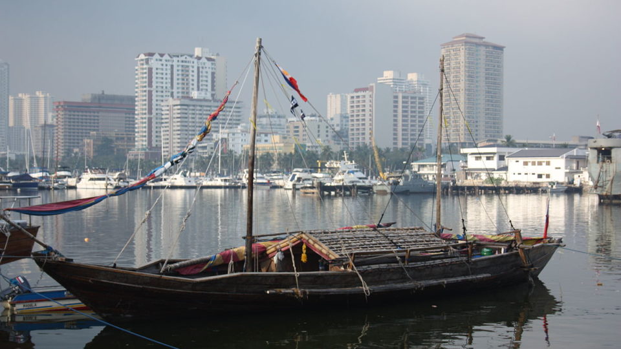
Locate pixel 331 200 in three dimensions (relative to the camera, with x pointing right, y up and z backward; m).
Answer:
(2.62, -3.18, -78.19)

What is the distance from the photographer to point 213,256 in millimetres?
16703

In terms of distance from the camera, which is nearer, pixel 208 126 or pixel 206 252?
pixel 208 126

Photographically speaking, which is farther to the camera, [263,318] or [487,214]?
[487,214]

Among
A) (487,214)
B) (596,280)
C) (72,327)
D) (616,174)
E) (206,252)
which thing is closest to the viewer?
(72,327)

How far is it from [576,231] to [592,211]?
19.4 m

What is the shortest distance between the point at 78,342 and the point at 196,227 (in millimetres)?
25902

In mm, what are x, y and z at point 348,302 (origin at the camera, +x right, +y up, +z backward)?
(991, -3288, -16172)

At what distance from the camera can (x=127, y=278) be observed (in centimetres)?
1416

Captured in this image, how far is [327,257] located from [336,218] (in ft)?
108

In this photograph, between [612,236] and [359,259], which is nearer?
[359,259]

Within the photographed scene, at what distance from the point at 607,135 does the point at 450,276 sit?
175ft

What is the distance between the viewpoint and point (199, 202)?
227 ft

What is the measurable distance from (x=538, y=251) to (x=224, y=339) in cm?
1115

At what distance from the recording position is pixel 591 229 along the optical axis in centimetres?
3884

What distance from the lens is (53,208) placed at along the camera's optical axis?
560 inches

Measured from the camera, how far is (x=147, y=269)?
16.3m

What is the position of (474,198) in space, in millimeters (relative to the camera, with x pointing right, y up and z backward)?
(20798, -3077, -79688)

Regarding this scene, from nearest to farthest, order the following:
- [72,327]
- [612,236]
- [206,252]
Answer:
[72,327] < [206,252] < [612,236]

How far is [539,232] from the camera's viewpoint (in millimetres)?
37281

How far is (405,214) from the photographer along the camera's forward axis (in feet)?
175

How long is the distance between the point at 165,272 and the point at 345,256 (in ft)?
15.1

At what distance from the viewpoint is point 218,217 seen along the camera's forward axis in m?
48.4
